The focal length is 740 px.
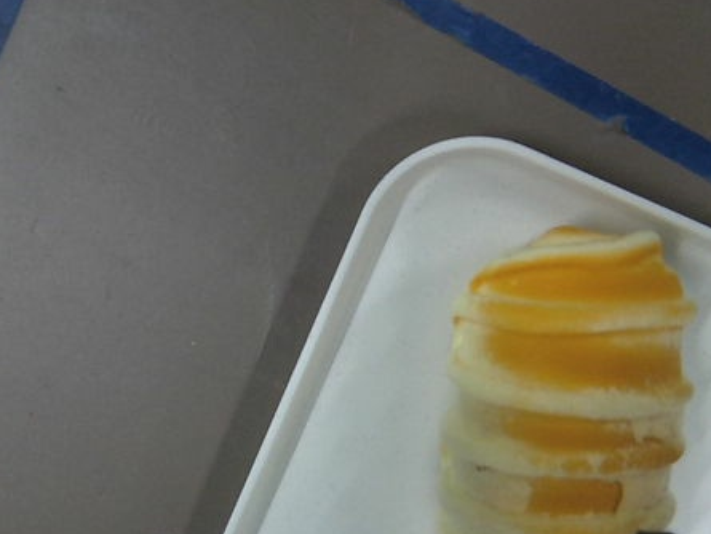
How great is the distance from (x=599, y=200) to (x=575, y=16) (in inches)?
2.08

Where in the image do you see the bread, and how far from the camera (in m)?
(569, 427), 0.189 m

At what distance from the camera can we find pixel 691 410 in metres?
0.229

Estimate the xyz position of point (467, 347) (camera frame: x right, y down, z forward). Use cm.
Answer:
(3.1, 2.2, 20.3)

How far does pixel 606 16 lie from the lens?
214mm

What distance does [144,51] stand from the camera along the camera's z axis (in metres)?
0.220

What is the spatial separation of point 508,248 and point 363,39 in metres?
0.075

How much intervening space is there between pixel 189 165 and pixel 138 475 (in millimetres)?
102

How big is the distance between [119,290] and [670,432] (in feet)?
0.542

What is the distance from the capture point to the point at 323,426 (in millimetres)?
234

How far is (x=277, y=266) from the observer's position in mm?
228

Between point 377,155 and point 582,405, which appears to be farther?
point 377,155

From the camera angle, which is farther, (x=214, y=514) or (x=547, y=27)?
(x=214, y=514)

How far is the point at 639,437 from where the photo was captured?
193 mm

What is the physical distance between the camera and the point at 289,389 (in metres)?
0.222

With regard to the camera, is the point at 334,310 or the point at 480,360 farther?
the point at 334,310

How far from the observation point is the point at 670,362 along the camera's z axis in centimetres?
19.6

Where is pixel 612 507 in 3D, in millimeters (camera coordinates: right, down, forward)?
(67, 63, 192)
